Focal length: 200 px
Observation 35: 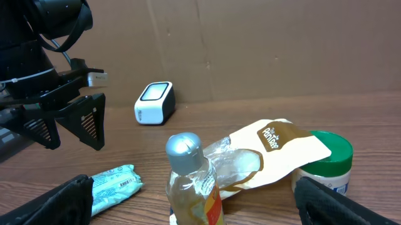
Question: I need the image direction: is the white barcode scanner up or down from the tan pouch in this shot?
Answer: Up

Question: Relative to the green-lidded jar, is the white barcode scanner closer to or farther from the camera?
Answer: Farther

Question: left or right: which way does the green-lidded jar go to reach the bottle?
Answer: Left

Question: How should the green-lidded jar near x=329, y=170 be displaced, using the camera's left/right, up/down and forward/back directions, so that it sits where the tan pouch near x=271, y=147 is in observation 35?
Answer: Left: 46mm, up: 16mm, forward: 58mm

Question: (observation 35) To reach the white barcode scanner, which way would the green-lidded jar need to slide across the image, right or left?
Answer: Left

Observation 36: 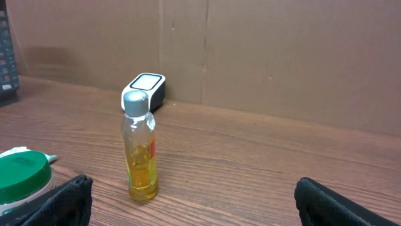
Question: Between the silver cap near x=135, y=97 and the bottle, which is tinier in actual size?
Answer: The silver cap

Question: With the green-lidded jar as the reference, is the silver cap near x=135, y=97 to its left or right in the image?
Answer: Right

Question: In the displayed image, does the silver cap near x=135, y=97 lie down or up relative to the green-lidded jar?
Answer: Up

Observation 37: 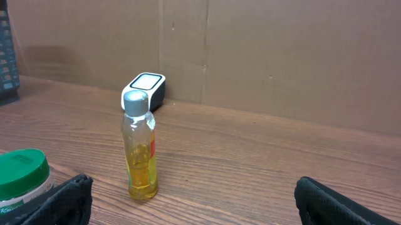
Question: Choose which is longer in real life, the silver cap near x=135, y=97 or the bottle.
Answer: The bottle

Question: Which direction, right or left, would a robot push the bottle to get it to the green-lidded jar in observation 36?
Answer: Left

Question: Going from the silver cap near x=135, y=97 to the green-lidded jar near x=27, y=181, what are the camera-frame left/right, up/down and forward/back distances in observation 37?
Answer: Left: 116mm, down: 98mm, back: 26mm

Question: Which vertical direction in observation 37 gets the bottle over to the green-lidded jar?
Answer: Down

